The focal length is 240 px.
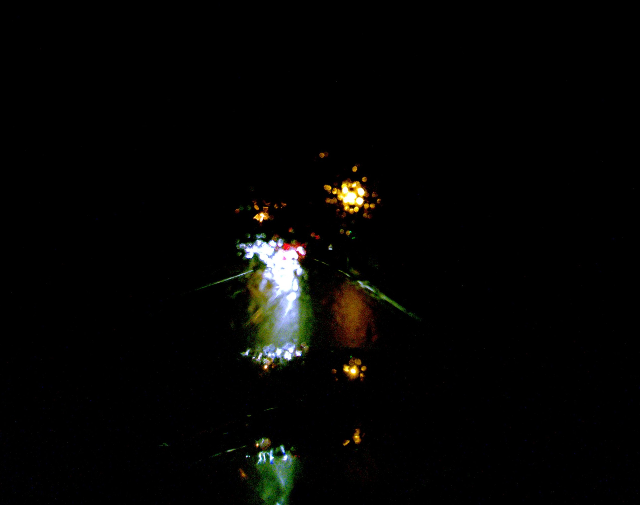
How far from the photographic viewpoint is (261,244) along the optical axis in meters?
26.4

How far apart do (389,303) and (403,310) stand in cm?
99

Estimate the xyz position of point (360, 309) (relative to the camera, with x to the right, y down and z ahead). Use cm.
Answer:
(106, 149, 643)

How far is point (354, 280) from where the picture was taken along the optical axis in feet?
43.4

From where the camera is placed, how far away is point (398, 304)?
22.8ft

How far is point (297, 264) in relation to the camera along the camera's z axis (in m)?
28.7

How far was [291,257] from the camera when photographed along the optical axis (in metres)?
28.5

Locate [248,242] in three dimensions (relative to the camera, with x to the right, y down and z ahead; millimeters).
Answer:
(-7548, -1051, 26022)

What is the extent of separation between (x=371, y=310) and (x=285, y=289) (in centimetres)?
454

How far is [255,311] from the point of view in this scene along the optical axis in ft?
21.5

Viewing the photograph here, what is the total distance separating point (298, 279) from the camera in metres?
13.9

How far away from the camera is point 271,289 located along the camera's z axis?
10181 millimetres

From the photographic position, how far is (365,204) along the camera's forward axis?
119 feet

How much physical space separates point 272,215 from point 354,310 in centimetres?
2165

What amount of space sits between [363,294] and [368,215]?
28513mm

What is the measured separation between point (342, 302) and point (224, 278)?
9.58 meters

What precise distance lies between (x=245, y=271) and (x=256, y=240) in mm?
7432

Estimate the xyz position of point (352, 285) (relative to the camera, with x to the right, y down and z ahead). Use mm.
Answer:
(1517, 1521, 11231)
